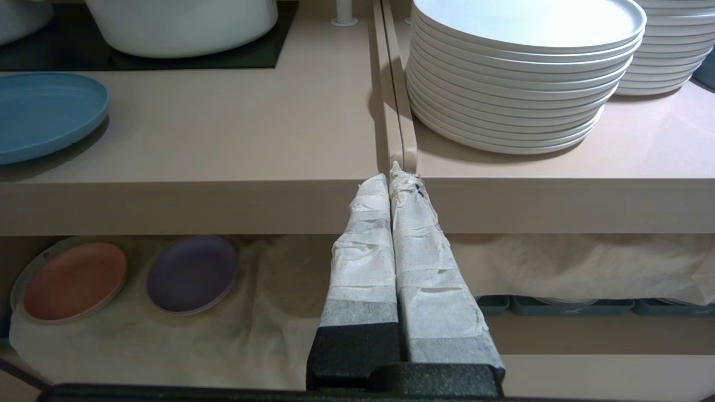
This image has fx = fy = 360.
Question: the camera and the spot at pixel [651, 197] less than 80 centimetres apart? Answer yes or no.
Answer: Yes

Question: Depth estimate for the spot at pixel [640, 61], please. I need it in cm. Reply in plain English.
Answer: Depth: 44.1 centimetres.

Question: Estimate the camera's range to the spot at pixel [37, 304]. I need it in cm. Reply in plain English.
Answer: Somewhere near 70.3 centimetres.

Question: Compute the norm of the vector from the spot at pixel [536, 227] to the spot at pixel [640, 61]. I need it in cm. Reply in plain English.
Answer: My estimate is 25.0 centimetres.

Question: Guess how far the spot at pixel [536, 227] is from the lens. I need it in cm. Reply in plain English.
Answer: I'd estimate 42.4 centimetres.

Question: I'd like the distance from the camera to the spot at pixel [680, 187]. I need it in cm. Reply in plain English.
Answer: Estimated at 37.6 centimetres.

